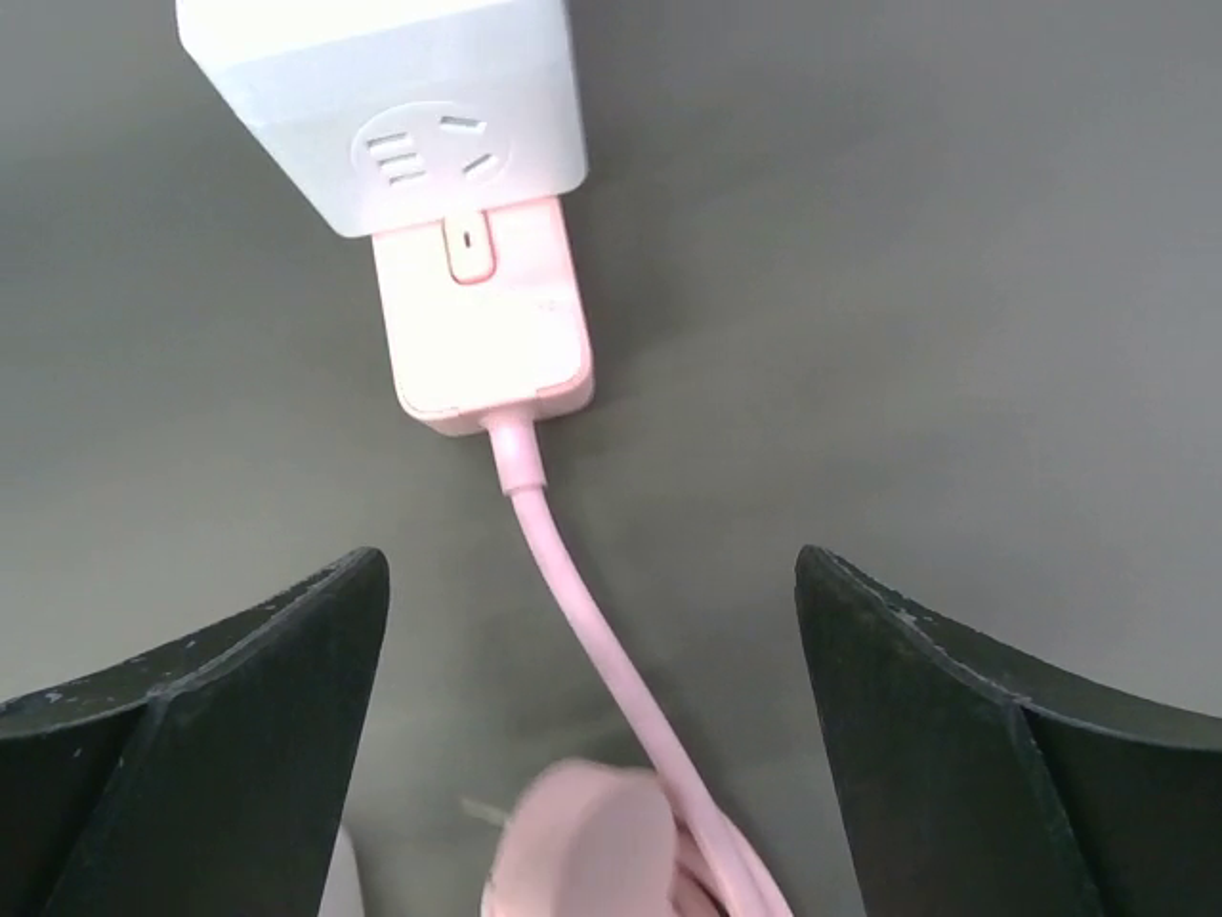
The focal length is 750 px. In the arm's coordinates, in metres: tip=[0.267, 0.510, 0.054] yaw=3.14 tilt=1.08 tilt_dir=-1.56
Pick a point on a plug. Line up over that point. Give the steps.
Plug: at (409, 113)
Spot straight below the gripper: (596, 576)
Error right in the picture ≈ -0.031 m
Error up in the picture ≈ 0.077 m
Picture right, in the arm's axes = (cos(yaw), sin(yaw)) = (cos(3.14), sin(3.14)) = (-1.000, 0.002)
Picture up, in the arm's axes = (-sin(yaw), cos(yaw)) = (-0.002, -1.000)
Move = error right · picture right + error up · picture up = -0.031 · (-1.000, 0.002) + 0.077 · (-0.002, -1.000) = (0.031, -0.077) m
New position = tip + move = (0.267, 0.510) + (0.031, -0.077) = (0.298, 0.433) m
Distance to move = √(0.031² + (-0.077)²) = 0.083 m
Lined up before the move (within 0.02 m)? 0.083 ≥ 0.02, so no
